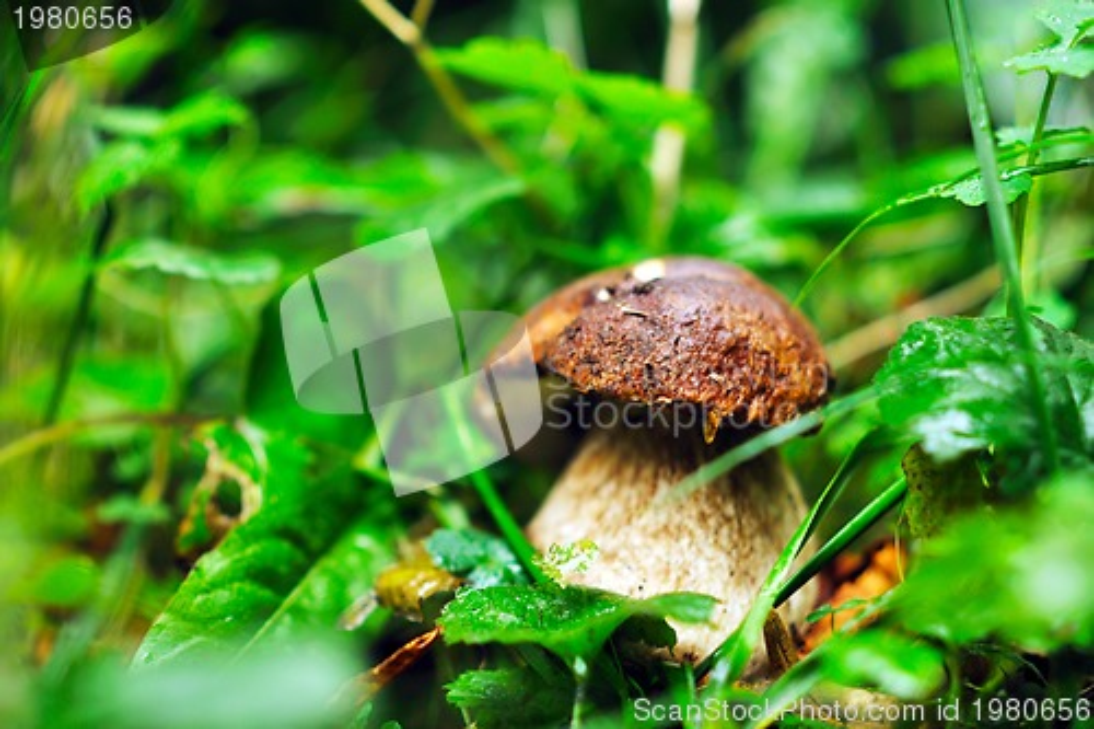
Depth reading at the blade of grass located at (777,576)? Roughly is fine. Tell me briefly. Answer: The blade of grass located at (777,576) has a depth from the camera of 23 cm.
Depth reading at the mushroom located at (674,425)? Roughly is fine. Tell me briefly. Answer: The mushroom located at (674,425) has a depth from the camera of 29 cm.
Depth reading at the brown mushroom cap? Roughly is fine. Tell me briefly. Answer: The brown mushroom cap has a depth from the camera of 25 cm.
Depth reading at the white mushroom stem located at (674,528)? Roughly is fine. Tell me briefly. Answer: The white mushroom stem located at (674,528) has a depth from the camera of 27 cm.
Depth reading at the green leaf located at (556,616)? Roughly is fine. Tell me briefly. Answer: The green leaf located at (556,616) has a depth from the camera of 23 cm.
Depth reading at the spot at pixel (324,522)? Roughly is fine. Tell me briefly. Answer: The spot at pixel (324,522) has a depth from the camera of 29 cm.
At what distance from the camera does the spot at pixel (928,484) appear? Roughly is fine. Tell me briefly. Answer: In this image, the depth of the spot at pixel (928,484) is roughly 23 cm.
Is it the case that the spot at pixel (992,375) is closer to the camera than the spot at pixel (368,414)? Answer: Yes
